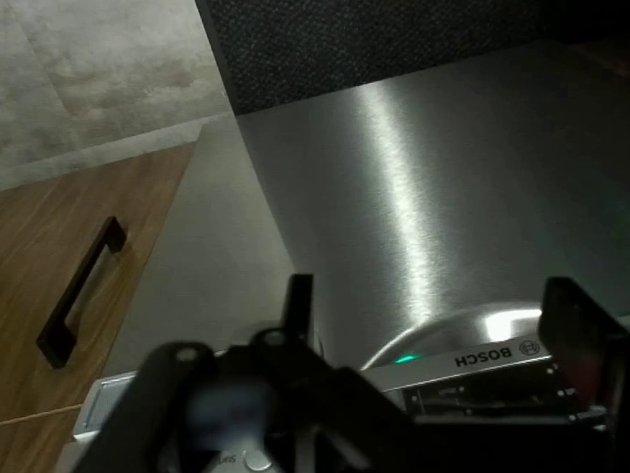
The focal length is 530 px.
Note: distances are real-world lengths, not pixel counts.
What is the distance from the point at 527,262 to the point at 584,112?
29.7cm

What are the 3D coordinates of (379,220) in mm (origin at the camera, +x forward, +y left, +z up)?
(512, -63, 15)

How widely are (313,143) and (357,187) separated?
0.552ft

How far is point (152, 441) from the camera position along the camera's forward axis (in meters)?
0.087

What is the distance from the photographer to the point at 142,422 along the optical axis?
0.091 metres

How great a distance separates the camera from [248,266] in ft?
1.644

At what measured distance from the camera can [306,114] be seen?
0.839 meters

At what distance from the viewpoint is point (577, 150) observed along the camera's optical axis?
1.755 feet

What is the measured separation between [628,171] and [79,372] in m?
0.525

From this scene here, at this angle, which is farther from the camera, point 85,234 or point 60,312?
point 85,234

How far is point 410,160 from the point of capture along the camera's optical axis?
610 millimetres

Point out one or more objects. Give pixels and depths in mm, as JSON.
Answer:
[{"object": "BOSCH lettering", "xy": [484, 356], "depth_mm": 319}]

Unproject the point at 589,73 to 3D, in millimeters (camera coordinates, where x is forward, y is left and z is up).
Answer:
(700, -367, 217)

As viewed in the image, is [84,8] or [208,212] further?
[84,8]

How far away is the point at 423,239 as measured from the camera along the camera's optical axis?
467 millimetres

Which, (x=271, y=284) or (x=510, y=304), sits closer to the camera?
(x=510, y=304)

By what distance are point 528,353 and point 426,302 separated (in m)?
0.097

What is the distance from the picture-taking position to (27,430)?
42.0 cm
